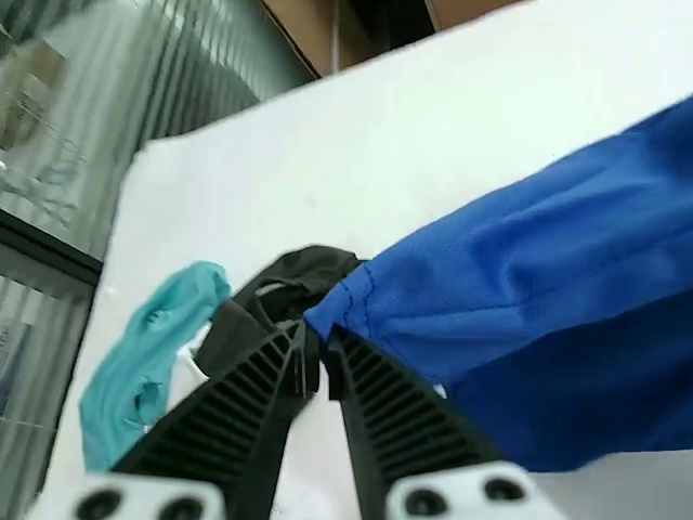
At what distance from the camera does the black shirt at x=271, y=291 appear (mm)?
405 mm

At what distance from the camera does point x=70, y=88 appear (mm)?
741 mm

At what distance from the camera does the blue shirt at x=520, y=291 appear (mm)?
161 mm

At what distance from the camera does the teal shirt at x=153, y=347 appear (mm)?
416 mm

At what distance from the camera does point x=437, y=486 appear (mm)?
73 mm

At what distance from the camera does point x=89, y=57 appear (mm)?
792 mm

